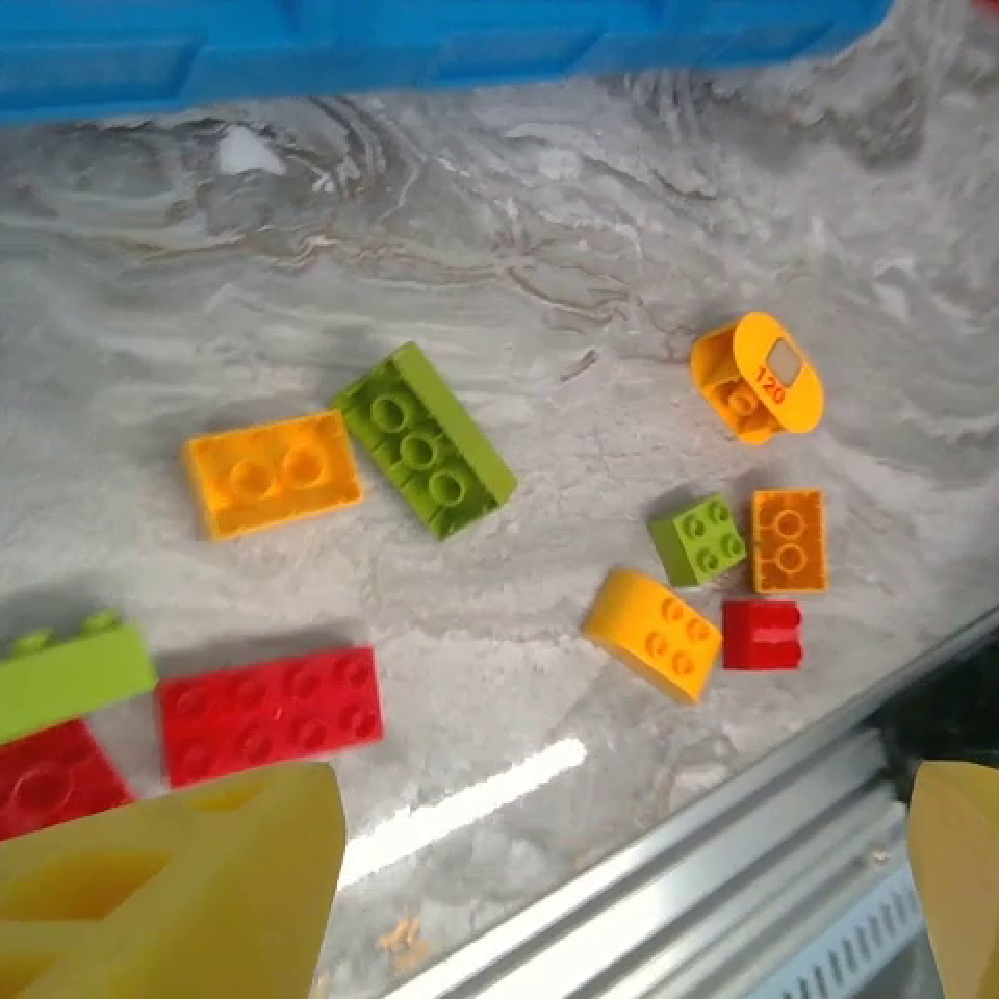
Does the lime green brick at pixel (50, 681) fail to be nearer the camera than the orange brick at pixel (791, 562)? No.
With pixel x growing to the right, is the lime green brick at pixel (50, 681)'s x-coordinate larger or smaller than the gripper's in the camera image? Smaller.
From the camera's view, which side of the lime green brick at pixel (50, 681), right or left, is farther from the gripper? Left.
